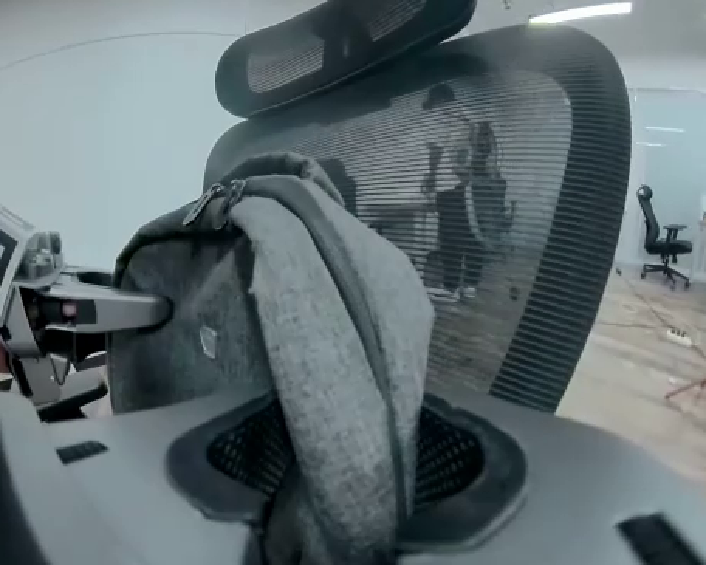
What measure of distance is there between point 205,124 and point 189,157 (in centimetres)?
23.7

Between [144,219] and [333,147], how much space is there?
5.030 ft

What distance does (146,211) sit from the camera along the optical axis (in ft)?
3.576

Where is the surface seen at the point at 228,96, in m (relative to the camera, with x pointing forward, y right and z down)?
(0.254, -0.178, -0.267)

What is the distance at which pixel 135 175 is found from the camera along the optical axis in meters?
0.994

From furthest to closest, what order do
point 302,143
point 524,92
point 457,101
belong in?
point 302,143
point 457,101
point 524,92

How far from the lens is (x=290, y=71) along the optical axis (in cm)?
22.6

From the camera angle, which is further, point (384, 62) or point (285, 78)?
point (285, 78)

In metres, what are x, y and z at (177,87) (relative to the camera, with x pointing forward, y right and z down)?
(0.959, -1.089, -1.209)

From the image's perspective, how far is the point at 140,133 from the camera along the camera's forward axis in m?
0.933

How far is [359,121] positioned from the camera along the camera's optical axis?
0.209 meters

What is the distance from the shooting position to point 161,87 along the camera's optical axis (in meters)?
0.903

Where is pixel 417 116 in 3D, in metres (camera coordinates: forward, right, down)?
(0.178, 0.059, -0.147)

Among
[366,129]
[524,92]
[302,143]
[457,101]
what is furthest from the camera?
[302,143]

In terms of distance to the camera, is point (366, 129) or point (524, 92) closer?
point (524, 92)

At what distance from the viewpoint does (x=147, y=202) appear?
1.081 meters

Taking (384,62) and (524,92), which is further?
(384,62)

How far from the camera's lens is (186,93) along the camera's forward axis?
1.007m

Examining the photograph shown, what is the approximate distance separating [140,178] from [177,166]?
24.3 cm

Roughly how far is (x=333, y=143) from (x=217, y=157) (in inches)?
9.31

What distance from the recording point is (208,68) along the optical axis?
3.346 feet

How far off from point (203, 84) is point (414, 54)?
1712mm

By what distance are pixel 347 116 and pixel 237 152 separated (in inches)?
7.85
